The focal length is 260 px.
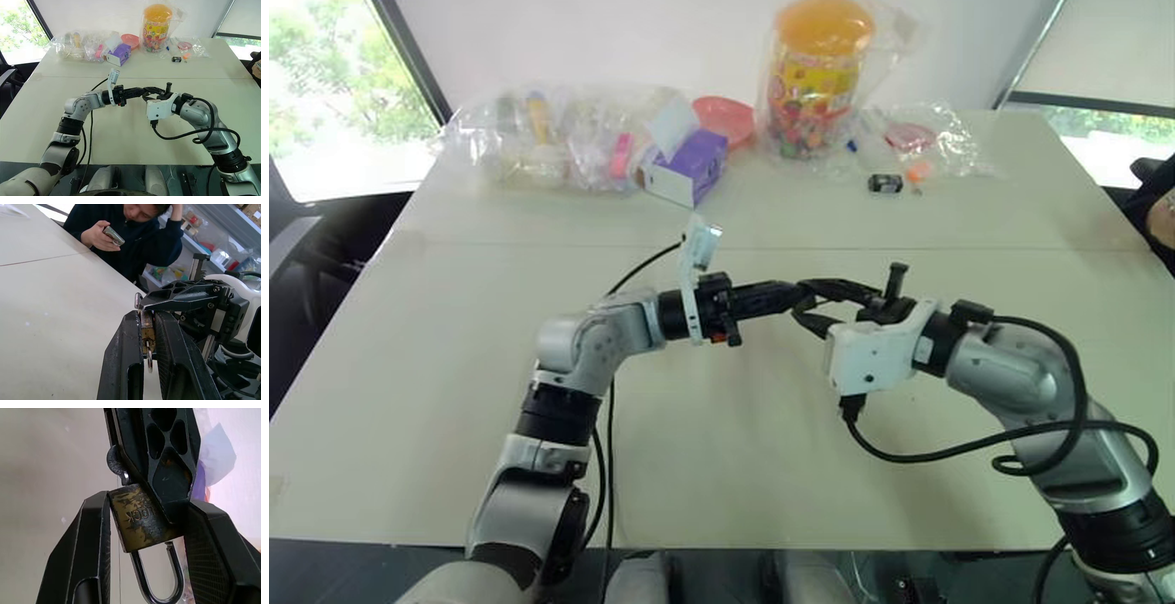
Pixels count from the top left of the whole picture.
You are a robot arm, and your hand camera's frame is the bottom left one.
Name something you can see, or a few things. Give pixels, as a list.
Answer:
- shackle (159, 578)

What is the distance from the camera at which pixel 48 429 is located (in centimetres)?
22.4

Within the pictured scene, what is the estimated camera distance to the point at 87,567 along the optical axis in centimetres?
6.3

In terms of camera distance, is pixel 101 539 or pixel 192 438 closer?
pixel 101 539

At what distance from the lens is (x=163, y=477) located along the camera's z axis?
0.093m

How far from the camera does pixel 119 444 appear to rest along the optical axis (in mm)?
98

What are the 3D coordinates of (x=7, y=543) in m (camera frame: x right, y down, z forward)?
(-0.086, 0.027, 0.174)

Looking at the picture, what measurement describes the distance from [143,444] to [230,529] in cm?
4.1

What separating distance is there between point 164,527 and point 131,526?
0.012 metres

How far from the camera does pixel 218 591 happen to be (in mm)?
68

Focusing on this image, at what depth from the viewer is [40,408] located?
0.719ft

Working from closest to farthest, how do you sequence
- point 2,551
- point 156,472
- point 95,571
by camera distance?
point 95,571
point 156,472
point 2,551

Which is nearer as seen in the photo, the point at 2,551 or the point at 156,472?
the point at 156,472

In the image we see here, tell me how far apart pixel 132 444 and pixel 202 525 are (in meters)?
0.039

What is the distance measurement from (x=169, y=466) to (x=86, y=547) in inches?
1.76

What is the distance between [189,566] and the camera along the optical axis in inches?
3.57

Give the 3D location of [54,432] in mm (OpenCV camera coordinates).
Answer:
(-71, -69, 231)

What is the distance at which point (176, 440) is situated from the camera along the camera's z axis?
3.71 inches
